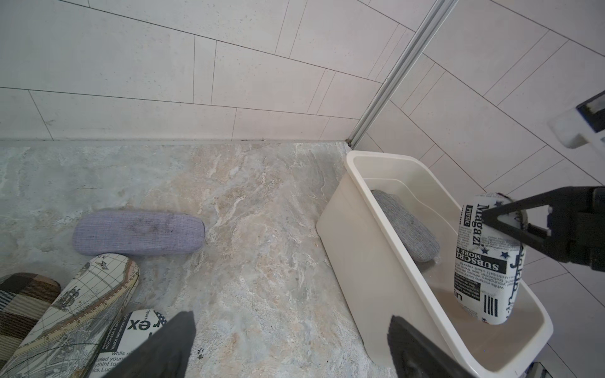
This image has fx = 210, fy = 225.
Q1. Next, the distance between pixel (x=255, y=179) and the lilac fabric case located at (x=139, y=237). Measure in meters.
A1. 0.244 m.

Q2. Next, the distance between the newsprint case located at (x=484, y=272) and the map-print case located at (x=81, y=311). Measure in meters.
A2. 0.481 m.

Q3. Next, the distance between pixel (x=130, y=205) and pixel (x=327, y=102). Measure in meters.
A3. 0.520 m.

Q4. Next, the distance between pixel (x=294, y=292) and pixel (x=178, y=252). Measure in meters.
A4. 0.192 m.

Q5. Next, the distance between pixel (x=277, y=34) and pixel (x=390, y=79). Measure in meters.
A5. 0.392 m.

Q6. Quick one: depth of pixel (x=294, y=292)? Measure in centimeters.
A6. 35.8 cm.

